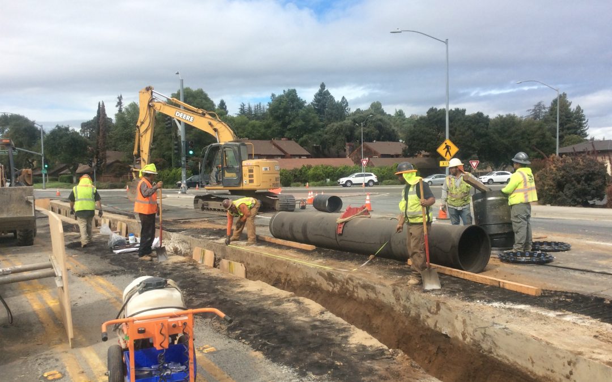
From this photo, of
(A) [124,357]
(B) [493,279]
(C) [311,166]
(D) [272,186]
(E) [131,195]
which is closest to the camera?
(A) [124,357]

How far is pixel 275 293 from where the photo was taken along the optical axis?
746 centimetres

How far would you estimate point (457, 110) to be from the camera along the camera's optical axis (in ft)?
221

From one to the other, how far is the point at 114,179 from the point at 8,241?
5961cm

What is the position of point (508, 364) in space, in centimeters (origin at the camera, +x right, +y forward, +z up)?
(183, 434, -157)

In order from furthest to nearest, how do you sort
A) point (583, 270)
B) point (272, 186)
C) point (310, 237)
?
point (272, 186)
point (310, 237)
point (583, 270)

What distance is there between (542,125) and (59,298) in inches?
3014

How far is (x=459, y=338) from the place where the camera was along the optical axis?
16.3 feet

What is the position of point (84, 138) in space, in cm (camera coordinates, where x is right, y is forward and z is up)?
(-3552, 7688, 844)

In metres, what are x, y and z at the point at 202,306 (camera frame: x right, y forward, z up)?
(-1.47, 6.84, -1.65)

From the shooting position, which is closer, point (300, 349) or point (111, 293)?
point (300, 349)

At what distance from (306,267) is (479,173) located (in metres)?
58.9

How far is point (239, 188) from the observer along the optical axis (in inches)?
694

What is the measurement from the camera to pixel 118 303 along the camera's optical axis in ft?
23.0

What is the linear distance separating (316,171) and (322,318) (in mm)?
48160

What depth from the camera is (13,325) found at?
20.0 ft

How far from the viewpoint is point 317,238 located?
9211 millimetres

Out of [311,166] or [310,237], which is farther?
[311,166]

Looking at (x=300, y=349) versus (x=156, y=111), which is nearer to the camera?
(x=300, y=349)

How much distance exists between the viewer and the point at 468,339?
15.9 feet

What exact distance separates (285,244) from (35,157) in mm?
80008

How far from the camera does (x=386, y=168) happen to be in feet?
183

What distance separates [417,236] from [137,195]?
5872mm
